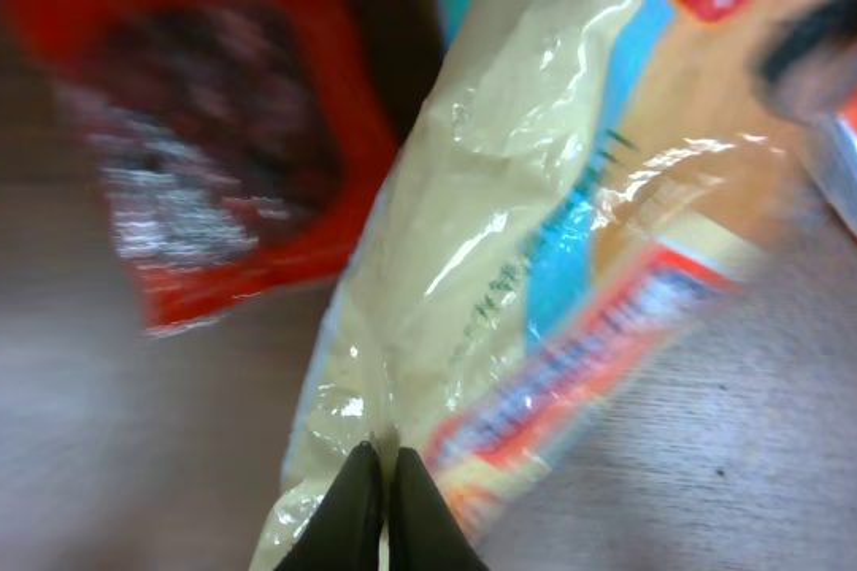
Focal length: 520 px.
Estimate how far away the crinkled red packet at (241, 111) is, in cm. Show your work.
Actual span: about 8.9 cm
Opposite edges: (97, 162), (365, 69)
Apparent span = sqrt((365 - 97)^2 + (162 - 69)^2) = 284 px
Depth = focal length * actual span / apparent span = 520 * 8.9 / 284 = 16.3 cm
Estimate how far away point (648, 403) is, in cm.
20.6
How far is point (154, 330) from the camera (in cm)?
21.1
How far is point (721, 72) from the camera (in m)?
0.166
